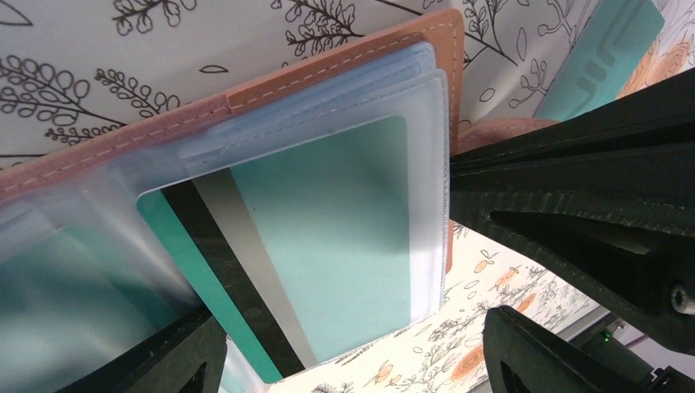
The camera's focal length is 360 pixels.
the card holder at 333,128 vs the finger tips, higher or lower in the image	higher
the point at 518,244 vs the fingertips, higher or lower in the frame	higher
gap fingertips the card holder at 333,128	2.1in
